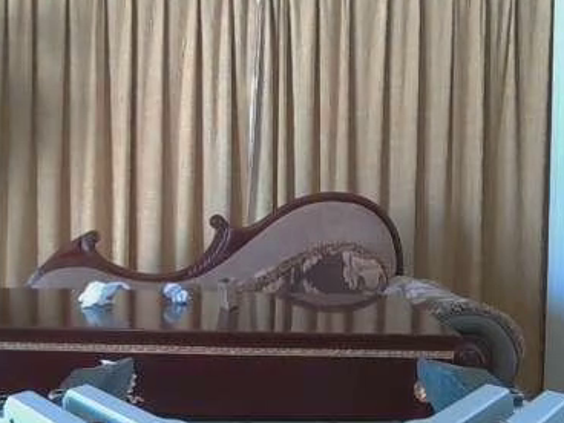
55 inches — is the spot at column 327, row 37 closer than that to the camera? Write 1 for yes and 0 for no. 0
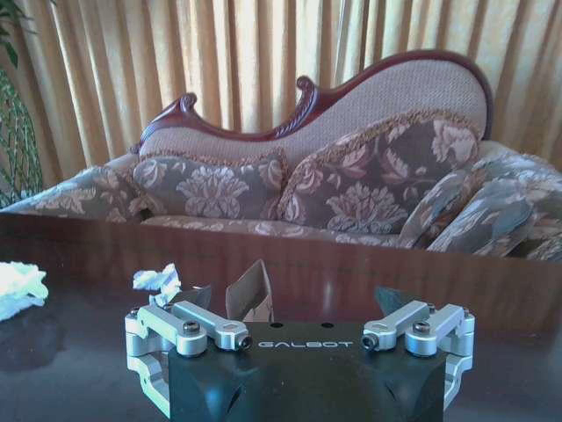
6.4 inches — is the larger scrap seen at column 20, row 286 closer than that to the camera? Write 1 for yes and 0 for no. 0
